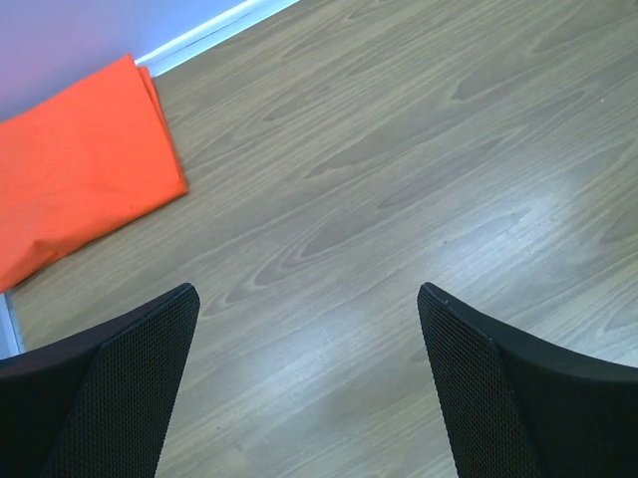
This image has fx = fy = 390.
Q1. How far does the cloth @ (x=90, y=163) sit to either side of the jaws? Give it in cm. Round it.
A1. Left by 26 centimeters

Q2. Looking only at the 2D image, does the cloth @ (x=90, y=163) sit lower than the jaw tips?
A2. No

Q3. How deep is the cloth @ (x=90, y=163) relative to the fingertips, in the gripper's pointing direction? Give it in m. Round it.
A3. About 0.28 meters

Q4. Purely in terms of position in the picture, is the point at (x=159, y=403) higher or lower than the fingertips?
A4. Lower

